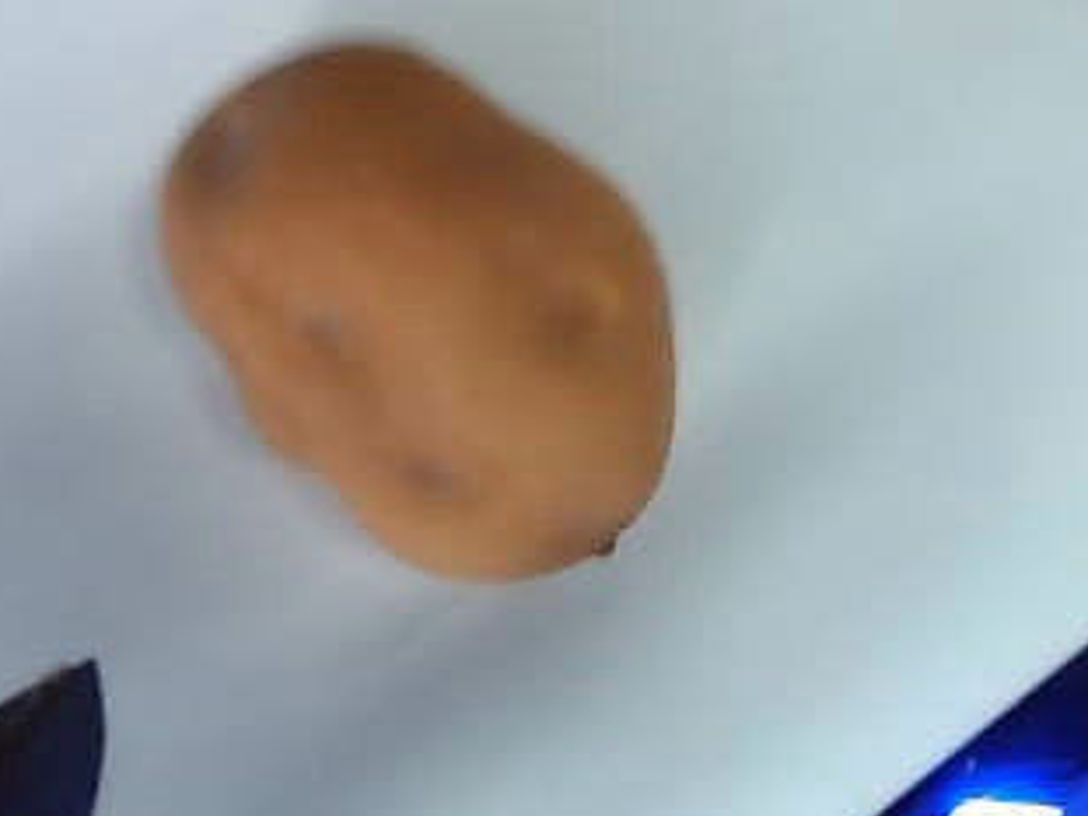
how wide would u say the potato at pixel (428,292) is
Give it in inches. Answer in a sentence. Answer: The true width of the potato at pixel (428,292) is 2.4 in.
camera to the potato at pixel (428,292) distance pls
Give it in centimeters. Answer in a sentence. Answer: The estimated depth of the potato at pixel (428,292) from the camera is 21.7 cm.
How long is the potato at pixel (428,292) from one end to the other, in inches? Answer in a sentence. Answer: Based on the photo, the length of the potato at pixel (428,292) is estimated at 3.4 in.
